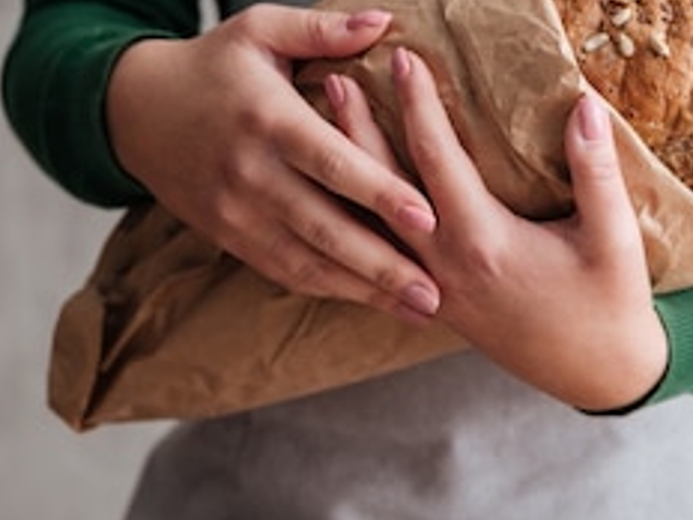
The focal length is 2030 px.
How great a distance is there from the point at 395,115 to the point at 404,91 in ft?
0.09

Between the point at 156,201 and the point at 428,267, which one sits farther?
the point at 156,201

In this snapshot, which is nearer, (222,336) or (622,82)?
(622,82)

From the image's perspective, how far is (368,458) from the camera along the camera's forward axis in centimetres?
131

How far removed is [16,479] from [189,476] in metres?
1.25

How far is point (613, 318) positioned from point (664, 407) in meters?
0.28

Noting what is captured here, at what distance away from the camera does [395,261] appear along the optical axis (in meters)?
1.06

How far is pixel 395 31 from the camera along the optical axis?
1.06 metres

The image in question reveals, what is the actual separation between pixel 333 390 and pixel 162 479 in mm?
166

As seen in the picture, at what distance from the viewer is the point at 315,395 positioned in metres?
1.32

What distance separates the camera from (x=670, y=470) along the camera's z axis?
131 centimetres

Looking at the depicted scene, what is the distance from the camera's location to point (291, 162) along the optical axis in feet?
3.49

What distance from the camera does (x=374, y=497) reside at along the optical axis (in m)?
1.31

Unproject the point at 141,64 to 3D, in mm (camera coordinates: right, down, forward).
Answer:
(-116, -112, 1173)

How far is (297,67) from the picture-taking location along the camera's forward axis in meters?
1.10

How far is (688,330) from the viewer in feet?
3.68

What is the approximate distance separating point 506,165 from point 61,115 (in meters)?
0.34

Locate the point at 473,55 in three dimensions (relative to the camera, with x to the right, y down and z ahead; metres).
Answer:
(0.06, -0.10, 1.02)

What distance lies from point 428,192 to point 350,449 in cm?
33

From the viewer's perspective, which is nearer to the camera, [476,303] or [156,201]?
[476,303]

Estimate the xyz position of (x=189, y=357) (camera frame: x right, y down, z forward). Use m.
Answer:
(-0.09, 0.06, 1.20)
